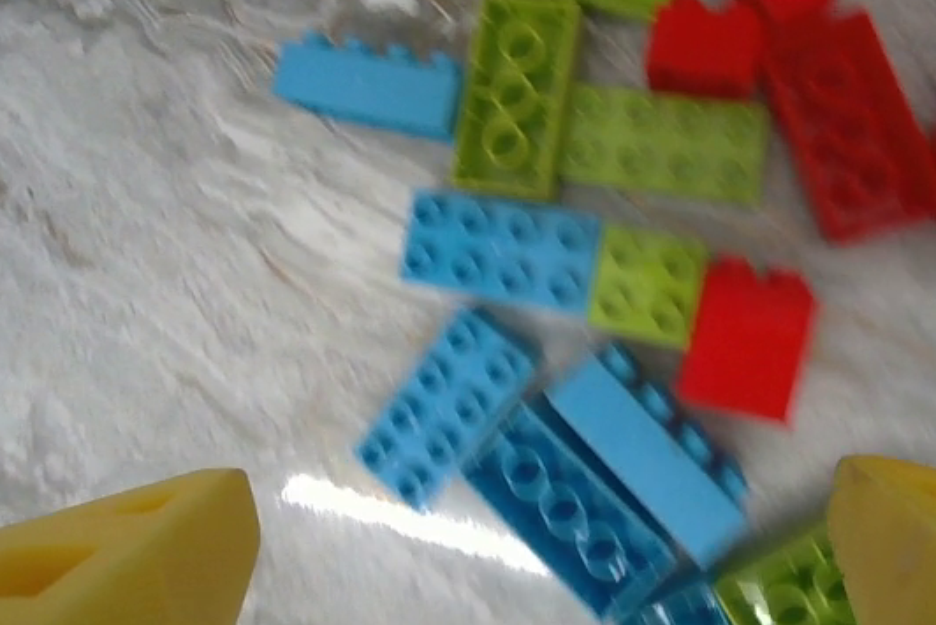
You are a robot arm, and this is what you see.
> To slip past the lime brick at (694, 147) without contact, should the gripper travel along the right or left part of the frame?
Left.
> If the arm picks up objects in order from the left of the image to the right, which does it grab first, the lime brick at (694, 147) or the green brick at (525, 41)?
The green brick.
